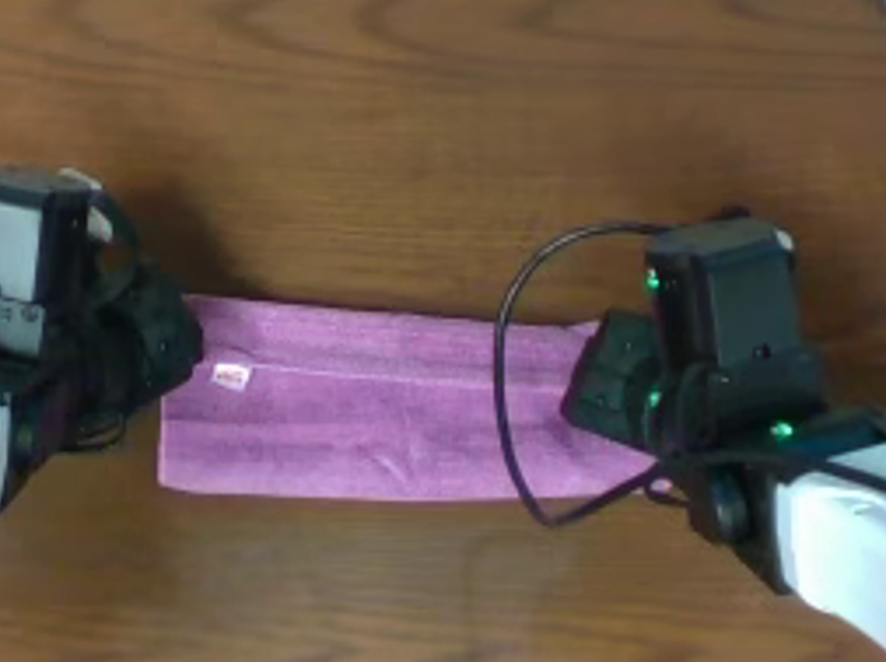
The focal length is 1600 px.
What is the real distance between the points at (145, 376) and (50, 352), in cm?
8.4
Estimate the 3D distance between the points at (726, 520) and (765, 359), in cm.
8.1
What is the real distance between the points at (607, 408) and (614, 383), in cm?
1.3
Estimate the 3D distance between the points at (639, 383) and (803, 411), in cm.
11.8
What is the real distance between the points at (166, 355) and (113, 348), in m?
0.032
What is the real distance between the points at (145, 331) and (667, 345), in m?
0.272
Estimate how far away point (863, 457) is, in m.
0.627
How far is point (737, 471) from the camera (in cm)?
66.6
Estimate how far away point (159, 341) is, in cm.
83.0
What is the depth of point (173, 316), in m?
0.824
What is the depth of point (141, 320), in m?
0.832
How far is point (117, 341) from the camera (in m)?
0.814
